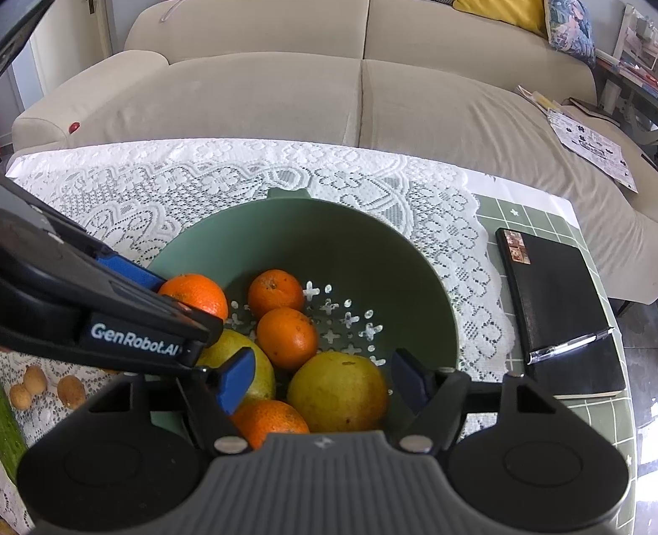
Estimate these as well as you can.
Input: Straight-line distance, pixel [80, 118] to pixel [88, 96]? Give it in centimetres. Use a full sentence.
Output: A string stretched from pixel [80, 118] to pixel [88, 96] would measure 11.0 centimetres.
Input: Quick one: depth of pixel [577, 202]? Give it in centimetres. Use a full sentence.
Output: The camera's distance to pixel [577, 202] comes out to 49.0 centimetres.
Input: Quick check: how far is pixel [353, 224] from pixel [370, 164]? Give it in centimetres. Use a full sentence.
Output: A straight line from pixel [353, 224] to pixel [370, 164] would be 22.6 centimetres long.
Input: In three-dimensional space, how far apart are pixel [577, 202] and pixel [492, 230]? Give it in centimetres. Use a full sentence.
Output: The real-world distance between pixel [577, 202] and pixel [492, 230] is approximately 34.4 centimetres.
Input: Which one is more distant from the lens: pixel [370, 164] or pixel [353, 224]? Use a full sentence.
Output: Of pixel [370, 164] and pixel [353, 224], the more remote from the camera is pixel [370, 164].
